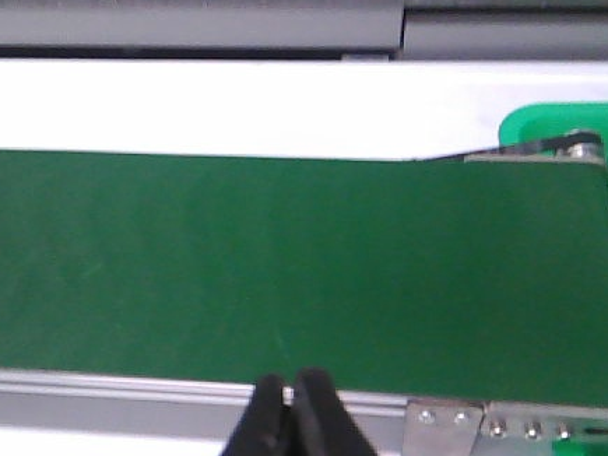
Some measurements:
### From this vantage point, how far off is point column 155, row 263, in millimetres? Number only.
357

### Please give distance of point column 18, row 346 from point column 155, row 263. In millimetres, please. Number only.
77

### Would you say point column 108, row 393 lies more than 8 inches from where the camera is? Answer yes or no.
Yes

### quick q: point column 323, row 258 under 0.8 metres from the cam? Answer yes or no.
Yes

